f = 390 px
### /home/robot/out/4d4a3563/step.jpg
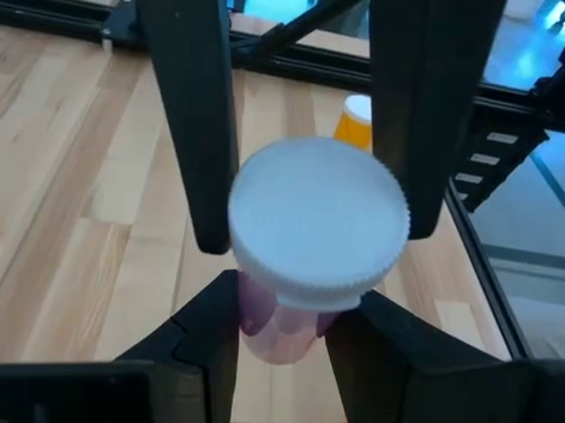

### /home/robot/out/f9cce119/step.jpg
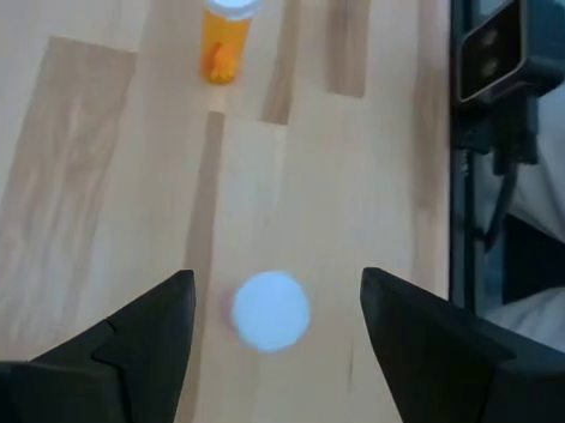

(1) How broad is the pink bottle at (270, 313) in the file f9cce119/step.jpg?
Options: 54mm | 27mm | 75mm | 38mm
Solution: 27mm
